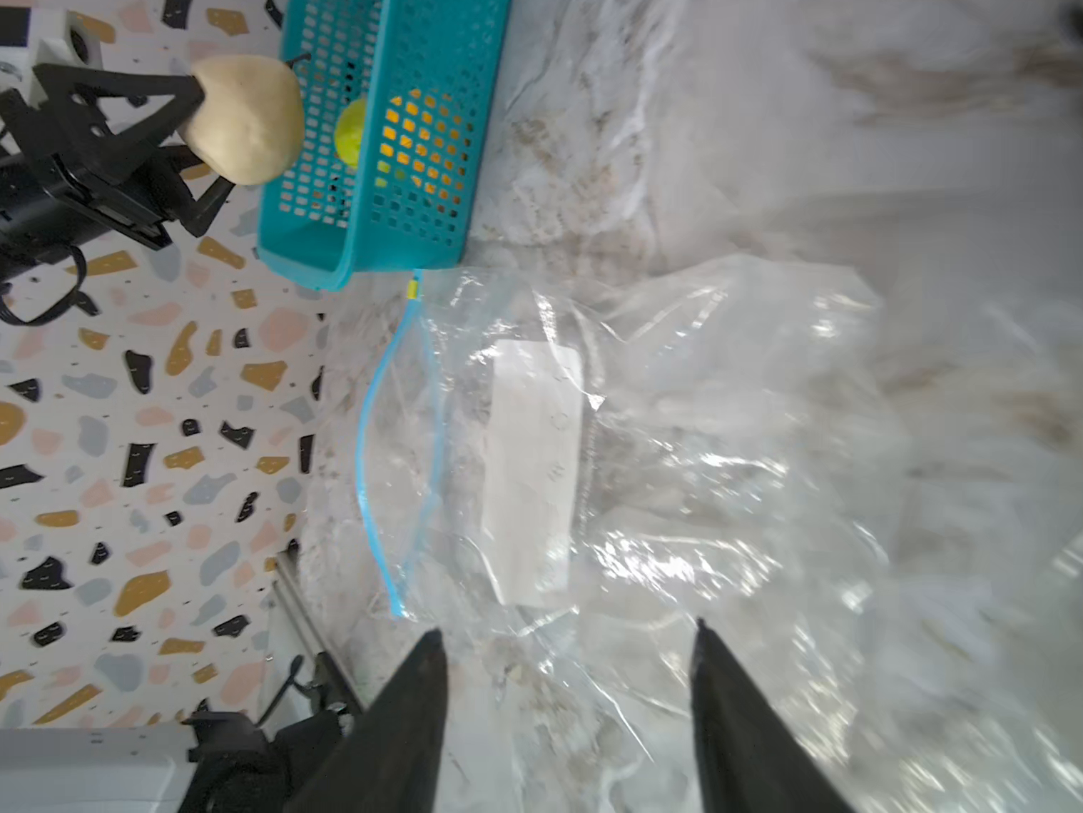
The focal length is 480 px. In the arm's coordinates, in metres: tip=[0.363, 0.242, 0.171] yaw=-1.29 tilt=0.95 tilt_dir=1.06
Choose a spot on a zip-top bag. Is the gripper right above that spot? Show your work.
Zip-top bag: pixel (672, 416)
Where the gripper would land: (824, 554)
Error right in the picture ≈ -0.071 m
Error up in the picture ≈ 0.058 m
Picture right, in the arm's axes = (cos(yaw), sin(yaw)) = (cos(-1.29), sin(-1.29)) = (0.277, -0.961)
Picture up, in the arm's axes = (-sin(yaw), cos(yaw)) = (0.961, 0.277)
Move = error right * picture right + error up * picture up = -0.071 * (0.277, -0.961) + 0.058 * (0.961, 0.277) = (0.036, 0.084) m
Target = tip + move = (0.363, 0.242) + (0.036, 0.084) = (0.399, 0.326) m
Length of the move = sqrt(0.036^2 + 0.084^2) = 0.091 m
Lined up (within 0.02 m)? 0.091 >= 0.02, so no
